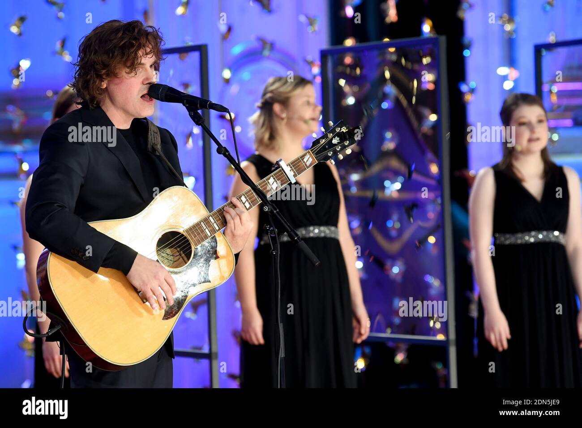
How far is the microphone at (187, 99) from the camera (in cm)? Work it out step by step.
Opposite edges: (148, 89), (228, 109)
Physical span across the line of sight ≈ 29.0 cm
Span in the image = √((228 − 148)² + (109 − 89)²) = 82 px
Focal length ≈ 1330 px
Distance from the camera = focal length × physical span / span in the image = 1330 × 29.0 / 82 = 470.4 cm
